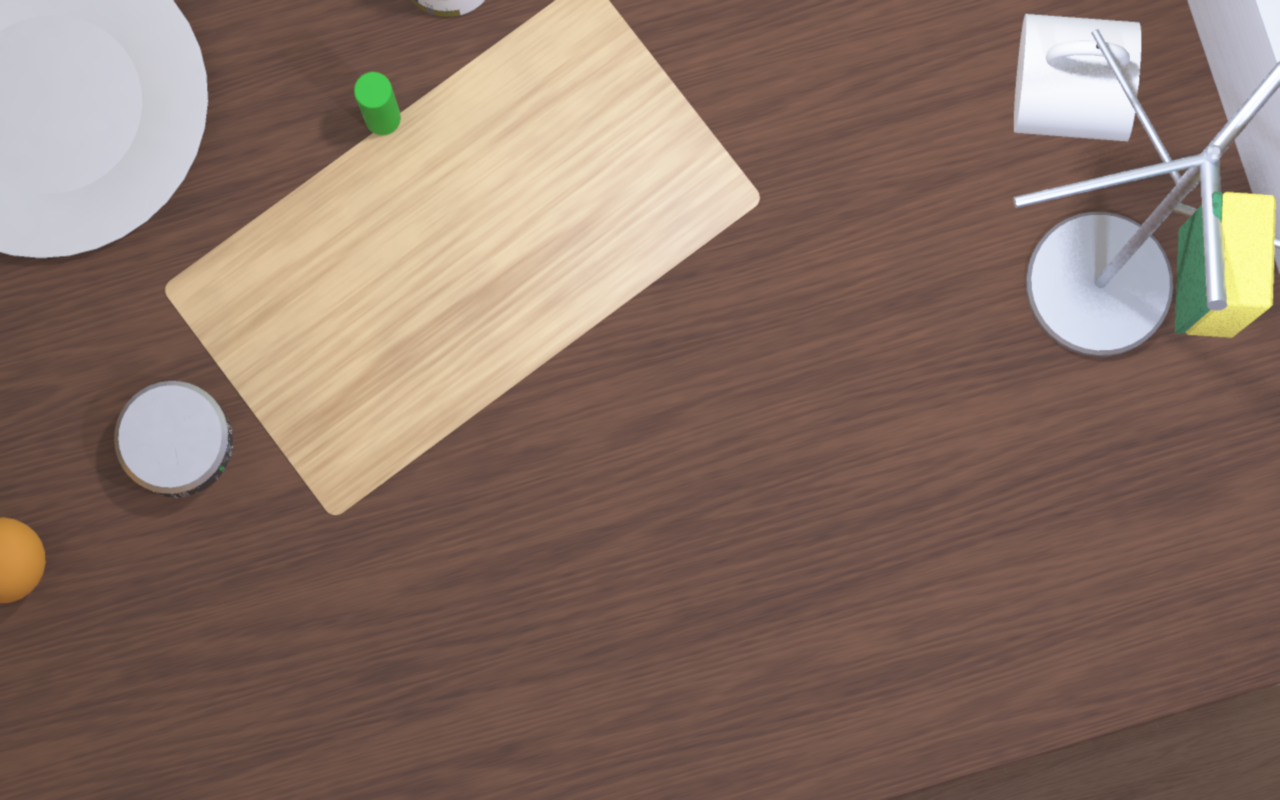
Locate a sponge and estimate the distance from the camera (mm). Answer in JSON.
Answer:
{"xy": [1240, 265], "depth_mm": 1642}

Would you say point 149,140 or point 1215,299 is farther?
point 149,140

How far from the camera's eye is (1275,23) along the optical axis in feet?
6.380

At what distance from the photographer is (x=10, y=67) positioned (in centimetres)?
210.1

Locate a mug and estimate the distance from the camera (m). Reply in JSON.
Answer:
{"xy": [1075, 78], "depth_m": 1.791}

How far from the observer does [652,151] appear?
209.5 cm

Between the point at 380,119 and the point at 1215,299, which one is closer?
the point at 1215,299

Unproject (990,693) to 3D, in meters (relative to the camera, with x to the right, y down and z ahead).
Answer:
(0.263, 0.220, 2.034)

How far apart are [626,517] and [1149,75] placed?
53.3cm

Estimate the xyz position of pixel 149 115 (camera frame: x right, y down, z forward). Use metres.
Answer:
(-0.379, -0.220, 2.093)

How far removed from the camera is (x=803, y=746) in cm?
202.8

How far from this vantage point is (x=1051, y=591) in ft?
6.711

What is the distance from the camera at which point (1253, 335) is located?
2.076m

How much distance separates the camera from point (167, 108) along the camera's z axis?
2.090m

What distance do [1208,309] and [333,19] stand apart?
0.780 meters

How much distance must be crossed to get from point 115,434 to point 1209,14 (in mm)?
888

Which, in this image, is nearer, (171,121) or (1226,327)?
(1226,327)

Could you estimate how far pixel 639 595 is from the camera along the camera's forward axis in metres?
2.044

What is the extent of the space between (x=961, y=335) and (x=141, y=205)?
25.01 inches
